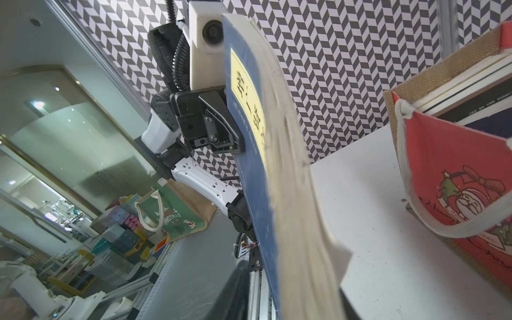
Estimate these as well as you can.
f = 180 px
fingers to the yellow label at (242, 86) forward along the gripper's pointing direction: 0.056 m.
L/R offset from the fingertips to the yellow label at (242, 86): Left 0.015 m.
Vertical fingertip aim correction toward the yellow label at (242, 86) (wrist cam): Up.
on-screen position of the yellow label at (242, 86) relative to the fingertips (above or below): Above.
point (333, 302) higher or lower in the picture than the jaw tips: Lower.
